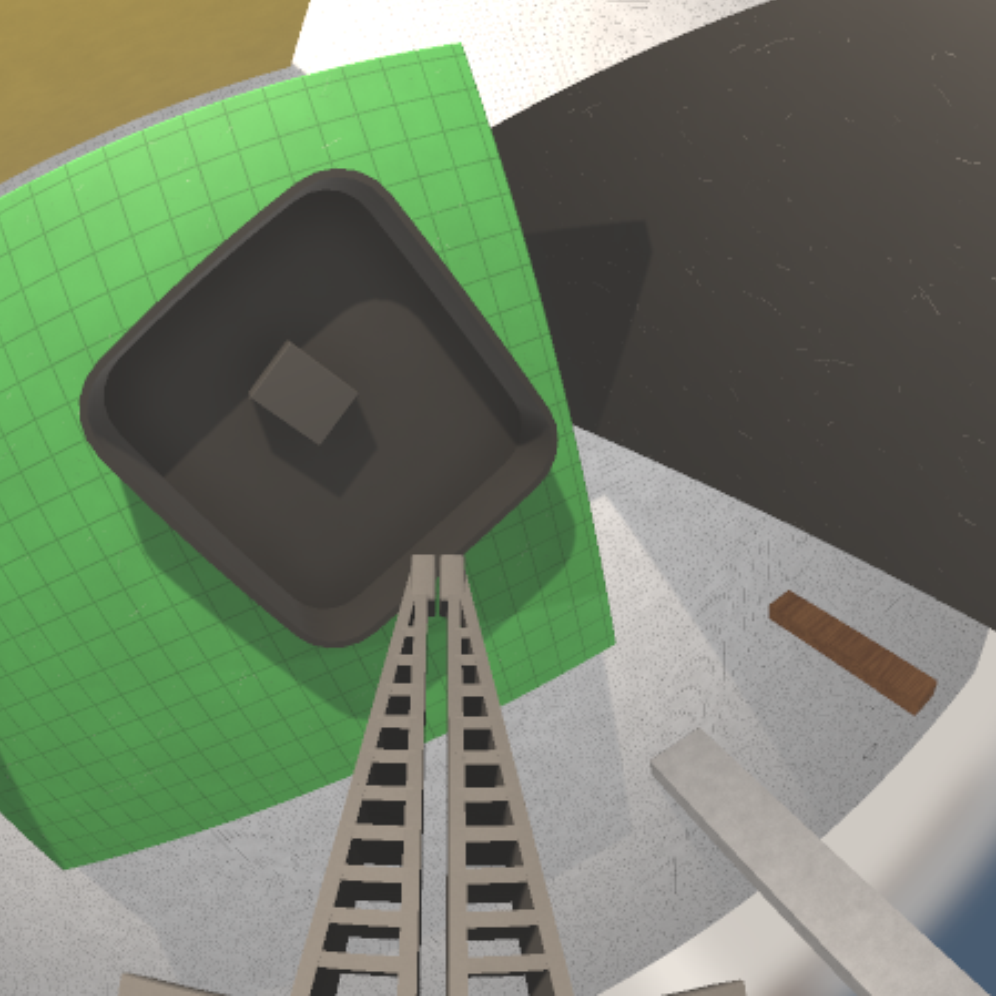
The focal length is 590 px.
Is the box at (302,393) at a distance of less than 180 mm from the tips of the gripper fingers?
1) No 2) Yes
1)
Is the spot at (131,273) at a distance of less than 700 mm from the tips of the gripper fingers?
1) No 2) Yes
2)
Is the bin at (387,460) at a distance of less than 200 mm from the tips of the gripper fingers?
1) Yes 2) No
2)
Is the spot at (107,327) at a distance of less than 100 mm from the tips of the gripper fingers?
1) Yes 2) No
2)
